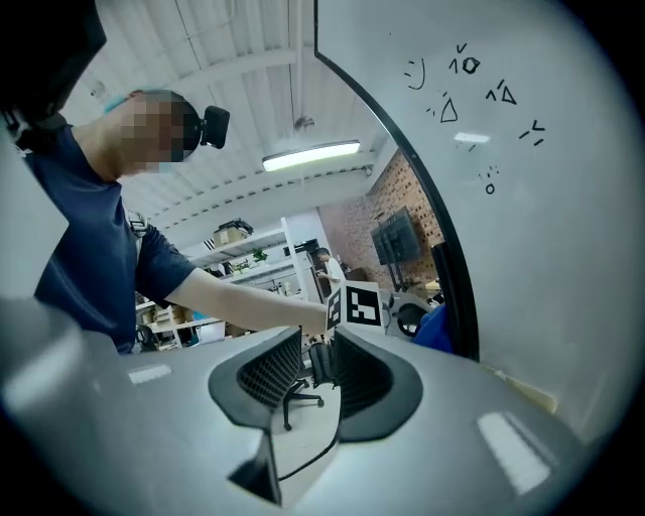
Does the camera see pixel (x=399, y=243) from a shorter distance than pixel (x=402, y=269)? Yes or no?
Yes
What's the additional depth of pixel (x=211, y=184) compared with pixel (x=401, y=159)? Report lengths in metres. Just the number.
0.29
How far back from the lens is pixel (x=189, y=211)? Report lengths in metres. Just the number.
2.26
